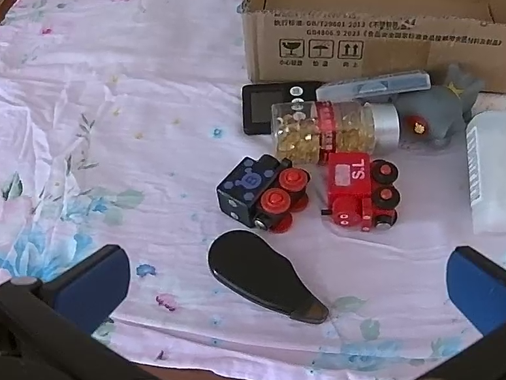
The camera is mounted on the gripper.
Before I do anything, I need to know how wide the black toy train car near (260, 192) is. 5.1 centimeters
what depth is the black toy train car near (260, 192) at 31.8 centimeters
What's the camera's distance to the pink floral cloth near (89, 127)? 38.4 centimeters
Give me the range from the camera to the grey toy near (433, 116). 35.3 centimeters
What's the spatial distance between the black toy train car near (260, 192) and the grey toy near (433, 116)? 14.2 centimeters
